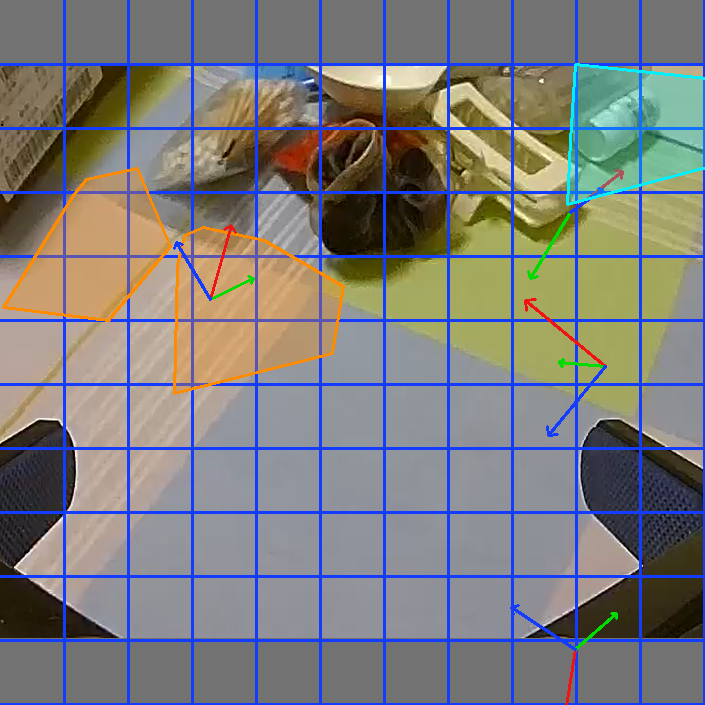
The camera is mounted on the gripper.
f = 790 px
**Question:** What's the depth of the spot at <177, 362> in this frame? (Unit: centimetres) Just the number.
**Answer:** 34.0

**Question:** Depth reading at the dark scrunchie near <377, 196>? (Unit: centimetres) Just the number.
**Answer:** 33.5

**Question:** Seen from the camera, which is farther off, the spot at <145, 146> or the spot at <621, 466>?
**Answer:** spot at <145, 146>

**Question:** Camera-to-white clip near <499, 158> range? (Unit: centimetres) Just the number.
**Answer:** 36.4

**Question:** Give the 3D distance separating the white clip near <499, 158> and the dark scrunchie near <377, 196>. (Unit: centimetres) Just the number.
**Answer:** 7.0

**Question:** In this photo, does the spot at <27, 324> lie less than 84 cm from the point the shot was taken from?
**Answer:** yes

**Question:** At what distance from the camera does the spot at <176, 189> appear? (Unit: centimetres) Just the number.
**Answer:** 39.5

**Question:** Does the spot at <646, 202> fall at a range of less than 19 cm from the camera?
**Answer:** no

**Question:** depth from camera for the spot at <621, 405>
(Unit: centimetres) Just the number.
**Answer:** 32.2

